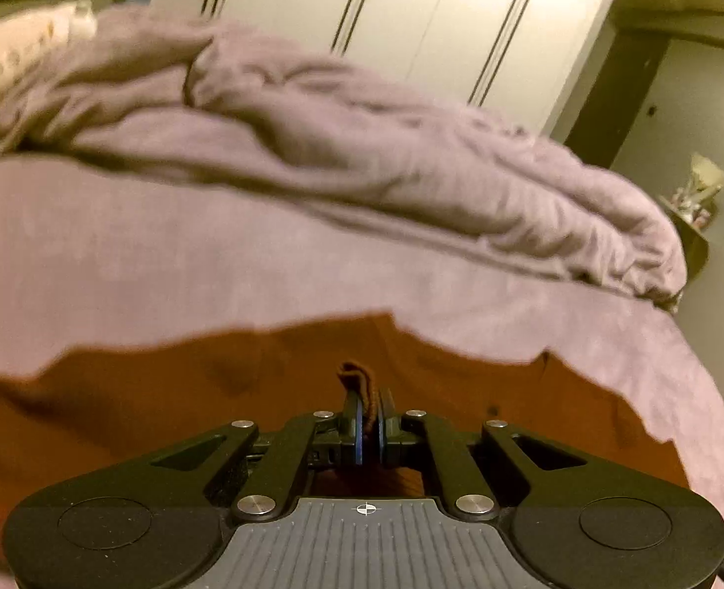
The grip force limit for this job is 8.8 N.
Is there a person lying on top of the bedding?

No, nobody is lying on the bedding.

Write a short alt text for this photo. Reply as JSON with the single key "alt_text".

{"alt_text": "A black gripper holding a fold of brown fabric on a bed with rumpled bedding"}

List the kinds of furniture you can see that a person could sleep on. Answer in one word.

Bed

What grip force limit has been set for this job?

The grip force limit is 8.8 N.

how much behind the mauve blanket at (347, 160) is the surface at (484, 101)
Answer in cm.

135.4

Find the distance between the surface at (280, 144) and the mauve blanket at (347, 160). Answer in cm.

8.8

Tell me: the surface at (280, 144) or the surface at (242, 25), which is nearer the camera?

surface at (280, 144)

